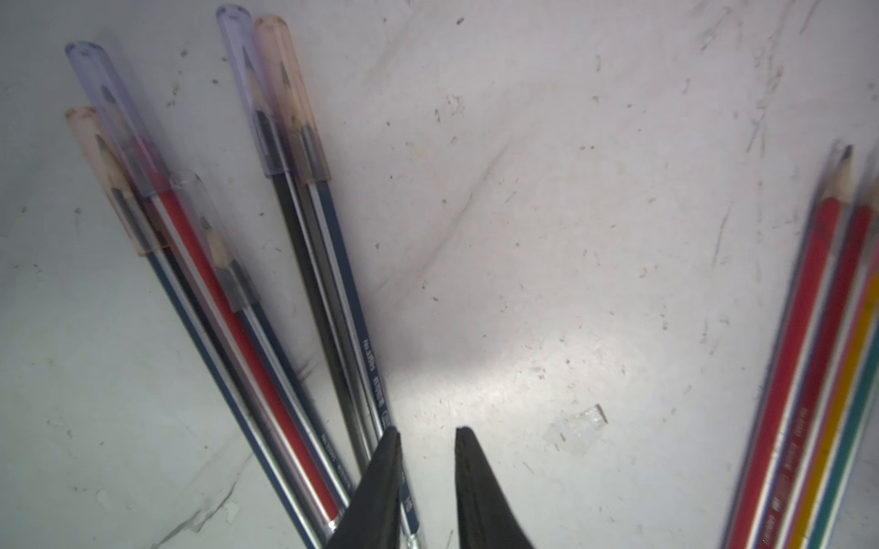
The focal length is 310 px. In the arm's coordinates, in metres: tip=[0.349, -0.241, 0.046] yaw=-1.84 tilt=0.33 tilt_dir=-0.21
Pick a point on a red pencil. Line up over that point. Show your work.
Red pencil: at (776, 405)
Spot straight below the gripper: (434, 397)
Error right in the picture: about 0.130 m
Error up in the picture: about -0.001 m
Picture right, in the arm's axes = (cos(yaw), sin(yaw)) = (cos(-1.84), sin(-1.84)) = (-0.266, -0.964)
Picture up, in the arm's axes = (-sin(yaw), cos(yaw)) = (0.964, -0.266)
Move = error right * picture right + error up * picture up = 0.130 * (-0.266, -0.964) + (-0.001) * (0.964, -0.266) = (-0.036, -0.125) m
Goal = tip + move = (0.349, -0.241) + (-0.036, -0.125) = (0.313, -0.366) m
Length of the move = sqrt((-0.036)^2 + (-0.125)^2) = 0.130 m
Lined up to begin with (within 0.02 m)? 0.130 >= 0.02, so no
